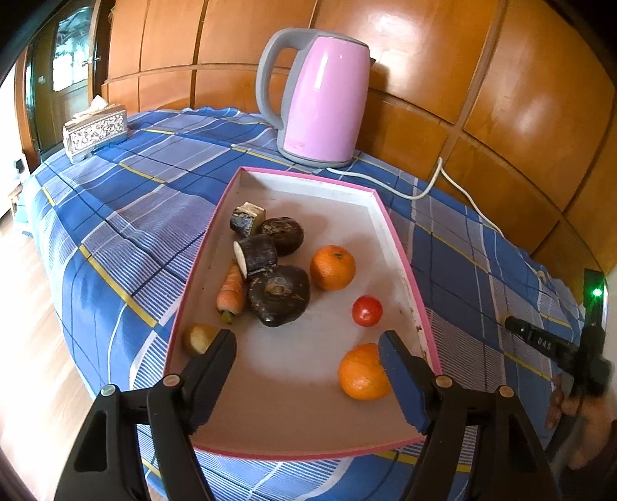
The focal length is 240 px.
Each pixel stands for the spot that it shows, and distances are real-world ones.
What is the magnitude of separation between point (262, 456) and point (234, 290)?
116mm

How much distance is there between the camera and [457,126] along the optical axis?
369mm

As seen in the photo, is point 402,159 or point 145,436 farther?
point 402,159

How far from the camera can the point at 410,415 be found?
0.217ft

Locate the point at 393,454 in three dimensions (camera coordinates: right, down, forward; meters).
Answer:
(0.065, 0.138, 0.126)

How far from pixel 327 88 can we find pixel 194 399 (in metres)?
0.389

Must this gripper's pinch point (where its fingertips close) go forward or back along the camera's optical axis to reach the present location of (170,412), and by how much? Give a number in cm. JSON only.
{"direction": "back", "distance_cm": 7.7}

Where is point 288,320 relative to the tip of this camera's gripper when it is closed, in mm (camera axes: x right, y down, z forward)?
(-12, 2, 33)

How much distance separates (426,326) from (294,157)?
0.331 meters

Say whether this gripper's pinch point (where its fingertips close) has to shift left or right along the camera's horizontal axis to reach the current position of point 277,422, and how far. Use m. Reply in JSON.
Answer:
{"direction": "left", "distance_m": 0.019}

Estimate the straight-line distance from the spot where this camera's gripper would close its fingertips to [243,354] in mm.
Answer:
58

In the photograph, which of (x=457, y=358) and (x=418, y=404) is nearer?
(x=418, y=404)

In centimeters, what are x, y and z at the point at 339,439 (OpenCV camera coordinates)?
(2.3, 11.5, 12.8)

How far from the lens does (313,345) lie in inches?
6.80

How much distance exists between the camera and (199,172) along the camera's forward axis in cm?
31.6

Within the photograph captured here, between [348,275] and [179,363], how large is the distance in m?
0.145

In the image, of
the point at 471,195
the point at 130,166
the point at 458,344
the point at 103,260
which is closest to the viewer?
the point at 103,260

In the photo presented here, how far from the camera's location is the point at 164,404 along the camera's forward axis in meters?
0.056

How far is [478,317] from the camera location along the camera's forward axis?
23.9 centimetres

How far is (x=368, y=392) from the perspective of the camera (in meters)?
0.131

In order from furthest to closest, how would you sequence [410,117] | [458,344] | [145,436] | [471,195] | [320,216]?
[471,195], [410,117], [320,216], [458,344], [145,436]

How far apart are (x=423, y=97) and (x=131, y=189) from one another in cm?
57.2

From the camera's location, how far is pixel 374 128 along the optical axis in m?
0.457

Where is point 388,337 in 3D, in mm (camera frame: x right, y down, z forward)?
(38, 31, 100)

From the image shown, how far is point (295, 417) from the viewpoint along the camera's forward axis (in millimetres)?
134

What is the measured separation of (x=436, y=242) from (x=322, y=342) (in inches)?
9.81

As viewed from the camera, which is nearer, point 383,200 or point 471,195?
point 383,200
